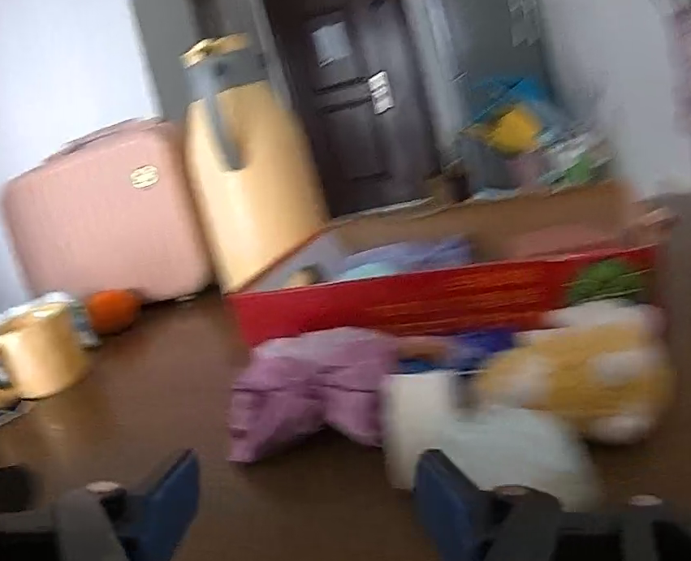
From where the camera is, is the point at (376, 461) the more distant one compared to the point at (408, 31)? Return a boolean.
false
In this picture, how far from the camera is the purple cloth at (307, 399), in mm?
I'd say 356 millimetres.
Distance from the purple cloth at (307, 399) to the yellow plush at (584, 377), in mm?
162 millimetres
